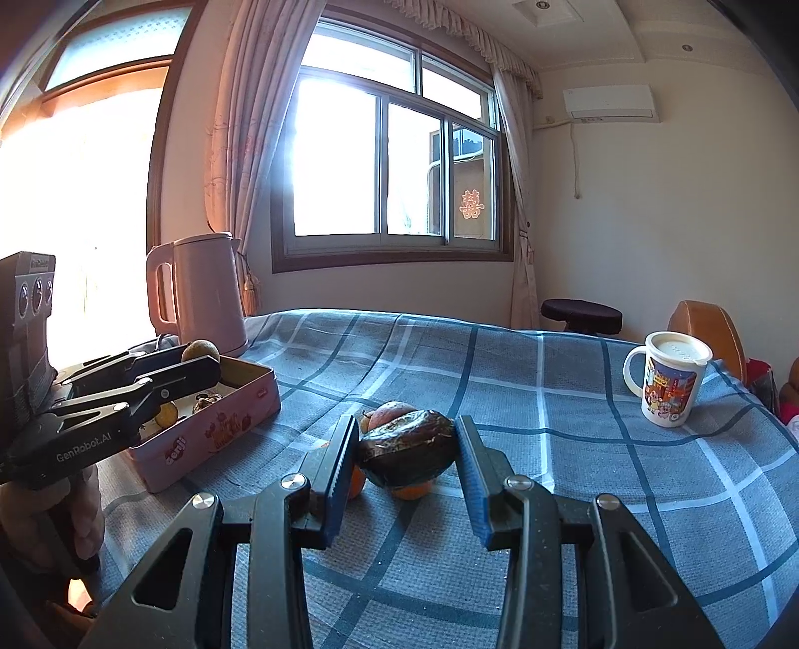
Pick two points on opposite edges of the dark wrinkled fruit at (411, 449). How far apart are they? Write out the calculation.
Actual span ≈ 3.6 cm
Opposite edges: (360, 467), (455, 434)
Span in pixels = √((455 − 360)² + (467 − 434)²) = 101 px
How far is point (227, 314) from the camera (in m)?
0.483
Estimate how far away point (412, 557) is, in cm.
16.1
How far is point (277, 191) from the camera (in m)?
1.109
